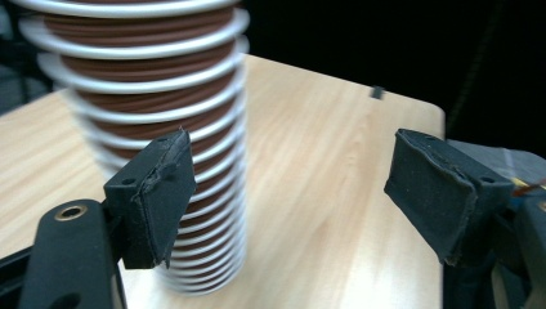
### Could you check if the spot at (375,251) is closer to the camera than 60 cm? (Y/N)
Y

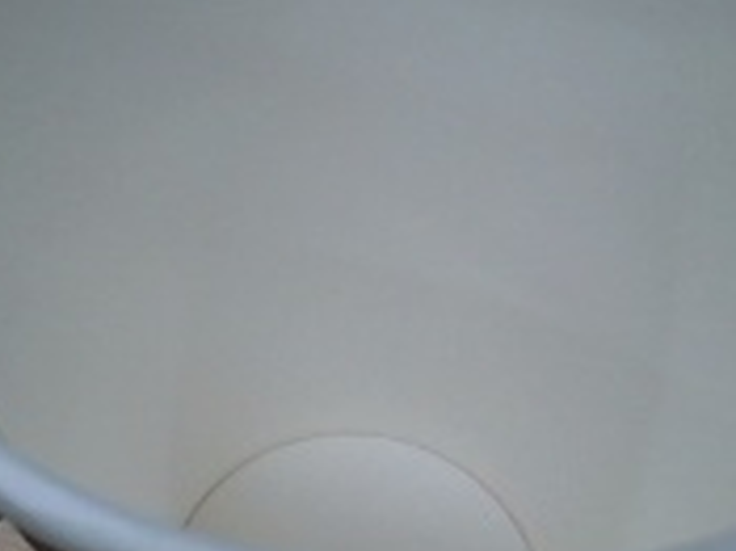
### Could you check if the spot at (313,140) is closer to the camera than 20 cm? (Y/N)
Y

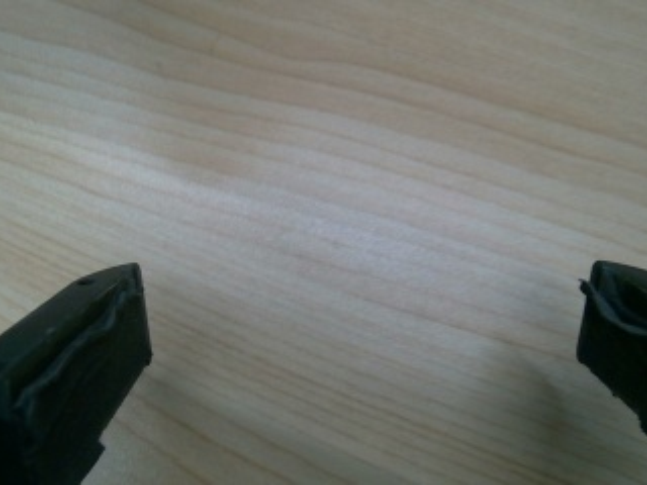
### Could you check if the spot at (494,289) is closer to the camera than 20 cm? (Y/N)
Y

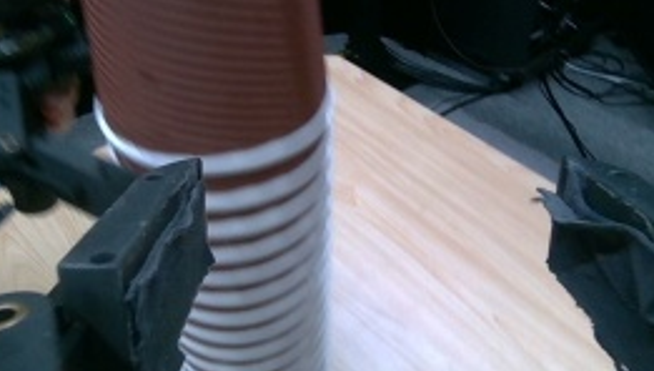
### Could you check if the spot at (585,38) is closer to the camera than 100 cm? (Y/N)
N

